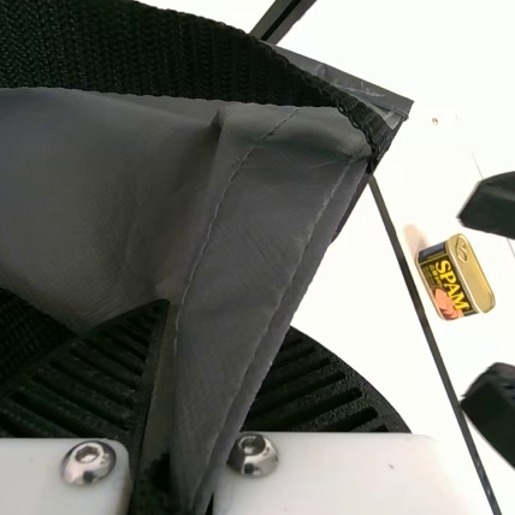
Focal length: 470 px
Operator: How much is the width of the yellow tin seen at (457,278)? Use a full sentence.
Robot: A gripper closing on the yellow tin seen at (457,278) needs an opening of about 7.0 centimeters.
